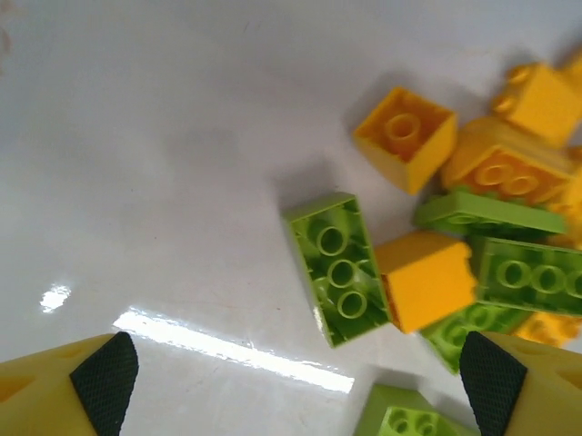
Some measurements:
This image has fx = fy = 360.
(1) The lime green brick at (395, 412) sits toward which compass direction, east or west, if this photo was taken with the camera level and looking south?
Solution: west
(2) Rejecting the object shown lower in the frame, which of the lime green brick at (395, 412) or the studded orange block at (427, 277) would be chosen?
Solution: the studded orange block
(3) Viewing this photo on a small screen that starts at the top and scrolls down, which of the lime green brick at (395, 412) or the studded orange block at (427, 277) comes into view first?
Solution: the studded orange block
